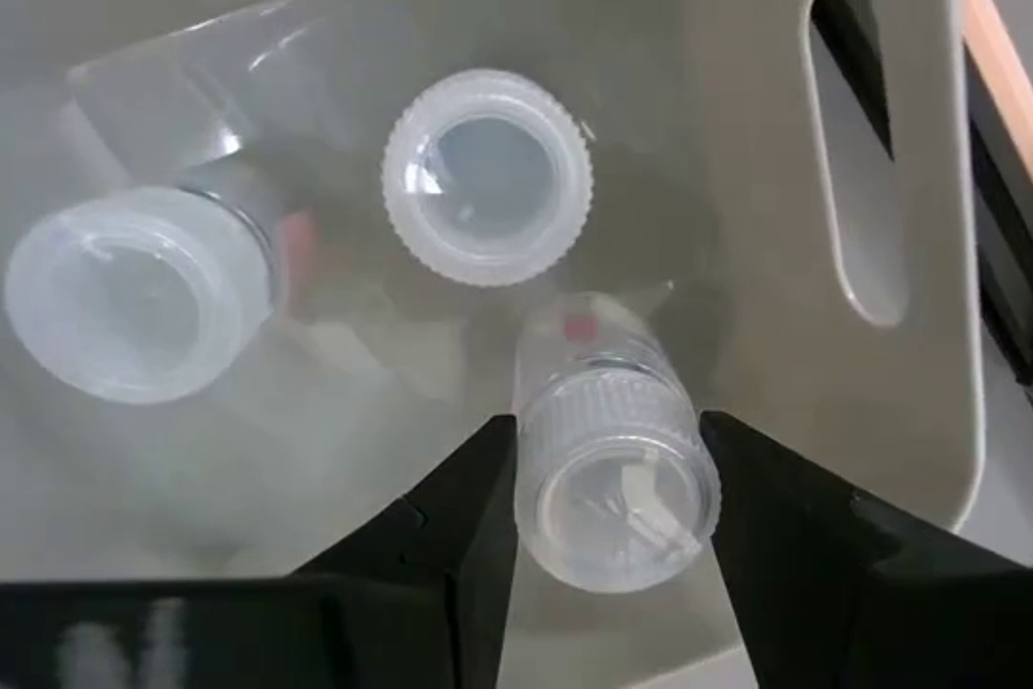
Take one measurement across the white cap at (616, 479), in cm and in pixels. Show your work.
Actual span ≈ 3.4 cm
Edge pixels: (616, 368), (616, 592)
Span in pixels = 592 - 368 = 224 px
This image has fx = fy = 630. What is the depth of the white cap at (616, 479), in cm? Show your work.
Distance = focal length × actual span / span in pixels = 630 × 3.4 / 224 = 9.6 cm
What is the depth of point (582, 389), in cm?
10.0
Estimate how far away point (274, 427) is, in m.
0.164
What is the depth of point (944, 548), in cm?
6.2
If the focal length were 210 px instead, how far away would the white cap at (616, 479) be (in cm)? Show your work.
Distance = focal length × actual span / span in pixels = 210 × 3.4 / 224 = 3.2 cm
